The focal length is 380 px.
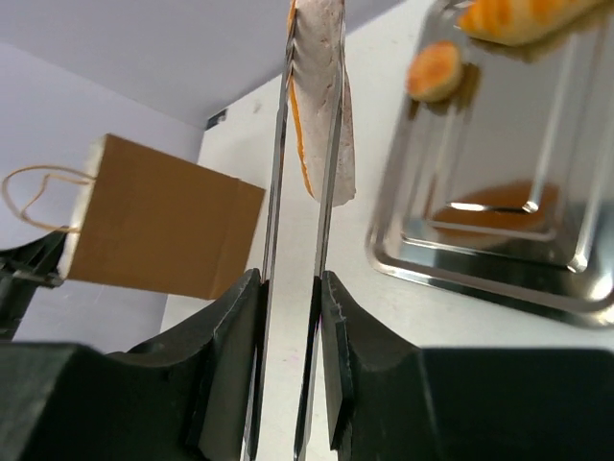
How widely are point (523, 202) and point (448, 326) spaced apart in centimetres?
13.3

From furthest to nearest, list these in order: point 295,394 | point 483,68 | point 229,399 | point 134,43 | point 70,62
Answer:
point 70,62 → point 134,43 → point 295,394 → point 483,68 → point 229,399

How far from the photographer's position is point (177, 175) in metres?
0.575

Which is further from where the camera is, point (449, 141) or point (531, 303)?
point (449, 141)

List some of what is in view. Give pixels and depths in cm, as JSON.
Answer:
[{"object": "croissant", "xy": [522, 16], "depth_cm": 33.6}, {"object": "small bun", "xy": [433, 69], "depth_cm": 40.1}]

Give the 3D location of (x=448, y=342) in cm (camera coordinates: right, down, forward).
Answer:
(13.4, 10.1, 35.6)

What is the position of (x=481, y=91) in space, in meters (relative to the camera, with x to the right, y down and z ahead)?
(0.182, -0.151, 0.390)

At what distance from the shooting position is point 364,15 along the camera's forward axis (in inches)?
22.30

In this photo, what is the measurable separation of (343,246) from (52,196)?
695 millimetres

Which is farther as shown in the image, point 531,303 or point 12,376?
point 531,303

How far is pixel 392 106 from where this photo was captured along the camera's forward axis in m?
0.485

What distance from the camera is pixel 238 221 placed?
650mm

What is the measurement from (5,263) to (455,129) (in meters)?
0.659

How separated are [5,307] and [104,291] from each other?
31.4cm

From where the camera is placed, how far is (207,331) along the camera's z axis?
0.085 m

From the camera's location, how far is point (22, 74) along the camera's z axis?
0.791 m

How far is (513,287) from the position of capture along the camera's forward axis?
31.9 cm

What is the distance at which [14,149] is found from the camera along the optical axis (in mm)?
779
